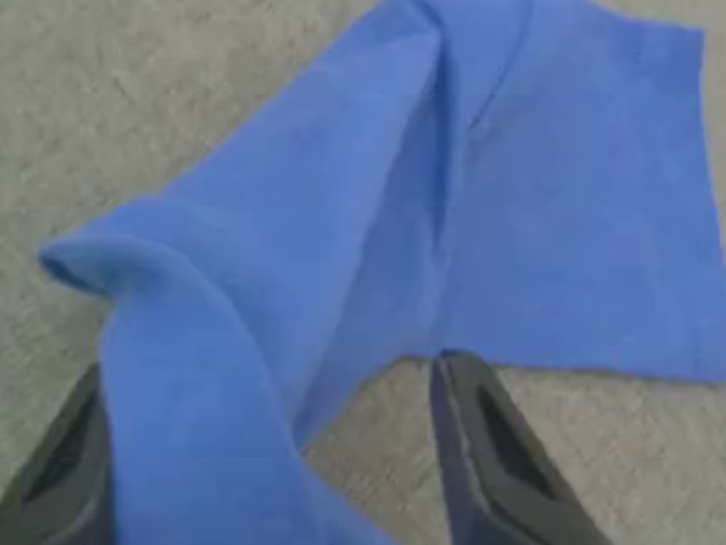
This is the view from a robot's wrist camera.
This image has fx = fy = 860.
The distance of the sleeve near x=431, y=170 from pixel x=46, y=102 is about eighty-three millimetres.
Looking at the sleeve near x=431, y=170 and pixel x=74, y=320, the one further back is the sleeve near x=431, y=170.
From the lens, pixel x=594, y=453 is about two hundred nine millimetres away.
